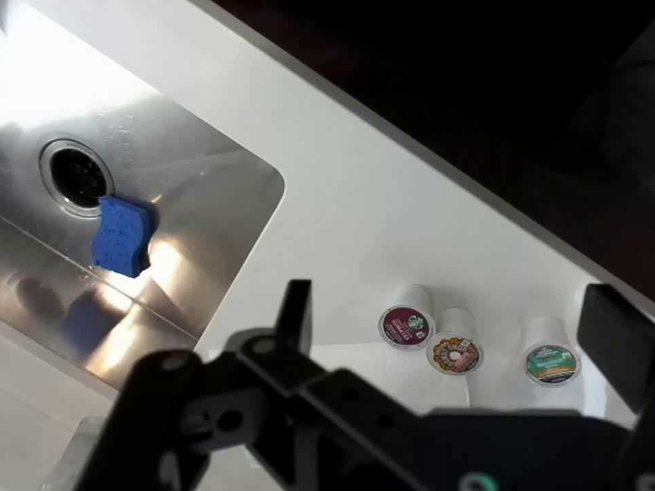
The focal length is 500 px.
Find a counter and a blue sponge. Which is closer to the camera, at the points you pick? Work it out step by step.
Counter: at (355, 225), depth ≈ 45.1 cm
Blue sponge: at (117, 239), depth ≈ 71.9 cm
Depths: 45.1 < 71.9
Closer: counter
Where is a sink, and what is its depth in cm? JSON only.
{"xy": [205, 170], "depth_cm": 65.6}
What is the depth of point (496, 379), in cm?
49.6
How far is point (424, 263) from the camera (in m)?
0.454
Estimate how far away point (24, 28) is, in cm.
62.1
